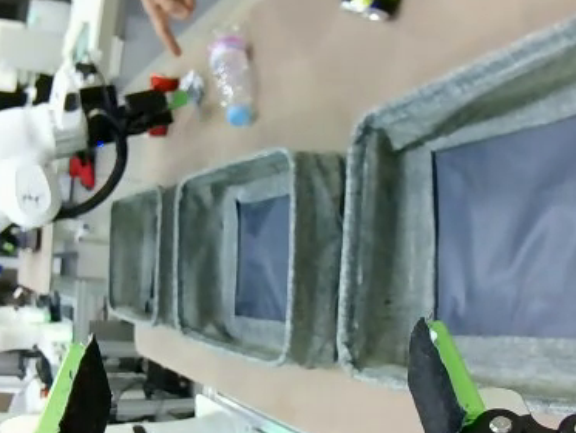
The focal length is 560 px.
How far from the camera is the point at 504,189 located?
0.416m

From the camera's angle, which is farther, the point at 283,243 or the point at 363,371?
the point at 283,243

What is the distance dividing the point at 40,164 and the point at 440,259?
58.0 cm

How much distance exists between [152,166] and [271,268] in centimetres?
53.1

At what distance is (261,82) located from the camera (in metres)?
0.773

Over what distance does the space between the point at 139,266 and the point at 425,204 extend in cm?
73.7

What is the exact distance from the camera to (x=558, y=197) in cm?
37.3

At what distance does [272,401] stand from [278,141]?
13.02 inches

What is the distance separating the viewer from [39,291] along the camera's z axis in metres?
2.400

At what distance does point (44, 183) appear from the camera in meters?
0.762

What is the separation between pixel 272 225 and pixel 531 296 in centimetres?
38.0

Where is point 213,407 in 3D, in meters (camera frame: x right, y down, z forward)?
(-0.148, 0.395, 1.116)

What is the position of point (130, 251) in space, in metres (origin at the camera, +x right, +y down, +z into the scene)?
(-0.309, 0.070, 1.080)

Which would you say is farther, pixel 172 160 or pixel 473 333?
pixel 172 160

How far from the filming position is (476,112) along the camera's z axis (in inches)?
16.25

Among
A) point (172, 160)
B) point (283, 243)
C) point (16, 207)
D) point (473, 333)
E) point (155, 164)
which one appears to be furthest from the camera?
point (155, 164)

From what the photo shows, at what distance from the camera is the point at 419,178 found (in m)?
0.491

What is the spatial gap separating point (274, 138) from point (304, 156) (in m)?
0.191

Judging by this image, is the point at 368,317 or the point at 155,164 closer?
the point at 368,317

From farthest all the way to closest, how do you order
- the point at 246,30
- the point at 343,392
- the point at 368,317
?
the point at 246,30 → the point at 343,392 → the point at 368,317

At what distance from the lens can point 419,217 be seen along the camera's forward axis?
489 mm

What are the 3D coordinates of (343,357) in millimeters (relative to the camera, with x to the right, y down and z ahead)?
(46, 115, 450)

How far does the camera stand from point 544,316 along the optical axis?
1.236 feet
